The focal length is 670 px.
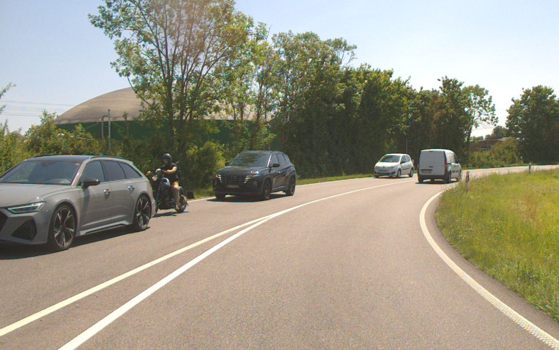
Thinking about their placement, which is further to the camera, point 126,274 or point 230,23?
point 230,23

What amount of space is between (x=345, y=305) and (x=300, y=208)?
12.4 m

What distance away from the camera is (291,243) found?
1177 cm

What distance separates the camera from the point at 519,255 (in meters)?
9.44

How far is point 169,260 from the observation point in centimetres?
977

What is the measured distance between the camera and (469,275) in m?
8.64

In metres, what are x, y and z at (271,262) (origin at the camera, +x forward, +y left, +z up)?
(9.67, 0.12, -1.21)

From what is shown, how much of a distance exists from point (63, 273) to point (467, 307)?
5.14 m

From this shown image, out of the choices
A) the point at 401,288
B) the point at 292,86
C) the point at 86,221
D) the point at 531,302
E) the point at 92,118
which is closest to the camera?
the point at 531,302

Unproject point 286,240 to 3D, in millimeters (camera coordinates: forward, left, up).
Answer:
(12088, -124, -1132)

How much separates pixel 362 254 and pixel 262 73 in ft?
84.0

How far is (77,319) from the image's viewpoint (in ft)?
20.7

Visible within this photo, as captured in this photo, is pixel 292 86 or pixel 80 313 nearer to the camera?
pixel 80 313

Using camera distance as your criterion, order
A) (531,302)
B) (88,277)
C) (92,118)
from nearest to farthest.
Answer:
(531,302)
(88,277)
(92,118)

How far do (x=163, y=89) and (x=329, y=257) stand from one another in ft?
66.1

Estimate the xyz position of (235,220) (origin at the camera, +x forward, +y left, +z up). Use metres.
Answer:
(15.51, 1.01, -1.00)

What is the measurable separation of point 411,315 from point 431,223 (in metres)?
8.90

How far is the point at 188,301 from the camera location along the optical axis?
7.08 metres

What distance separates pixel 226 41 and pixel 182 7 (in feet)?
13.5

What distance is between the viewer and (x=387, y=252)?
10.8 meters

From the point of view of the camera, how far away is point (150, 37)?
27.5 metres

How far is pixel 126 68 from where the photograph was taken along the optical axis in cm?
2777

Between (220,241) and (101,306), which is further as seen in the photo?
(220,241)
